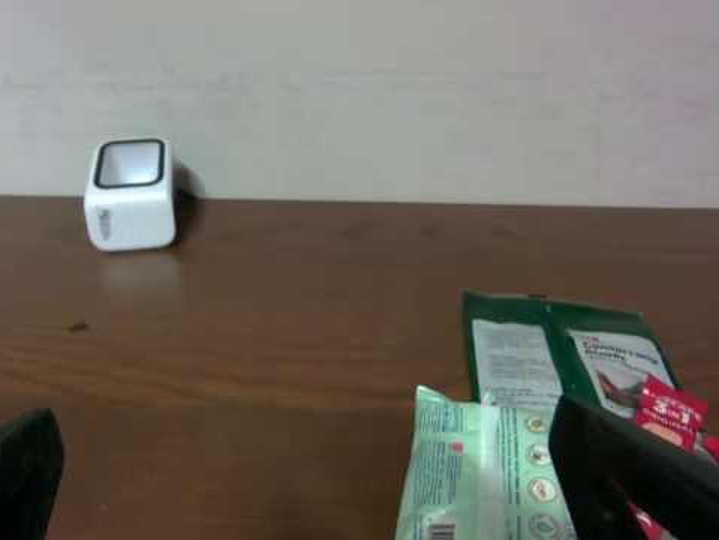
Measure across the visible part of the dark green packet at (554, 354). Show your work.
True size ~ 13.6 cm
Edges: (467, 347), (667, 364)
Apparent size = sqrt((667 - 467)**2 + (364 - 347)**2) = 201 px
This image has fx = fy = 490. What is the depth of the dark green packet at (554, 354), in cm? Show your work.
Distance = focal length * true size / apparent size = 490 * 13.6 / 201 = 33.2 cm
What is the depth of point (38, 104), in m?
0.583
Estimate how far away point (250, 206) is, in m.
0.603
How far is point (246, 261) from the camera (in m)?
0.487
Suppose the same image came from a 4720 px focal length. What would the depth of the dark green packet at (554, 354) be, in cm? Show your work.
Distance = focal length * true size / apparent size = 4720 * 13.6 / 201 = 319.4 cm
